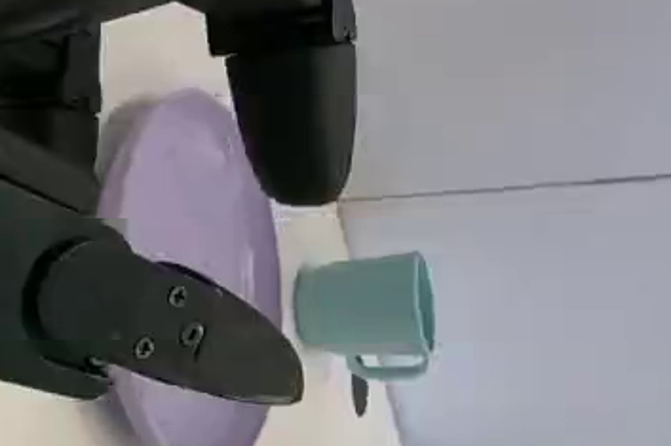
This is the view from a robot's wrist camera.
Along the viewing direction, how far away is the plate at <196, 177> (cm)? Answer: 45.5
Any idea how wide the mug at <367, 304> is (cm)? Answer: 11.5
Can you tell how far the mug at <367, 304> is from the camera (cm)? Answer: 57.9
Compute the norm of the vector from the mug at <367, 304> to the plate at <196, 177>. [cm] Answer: 20.3
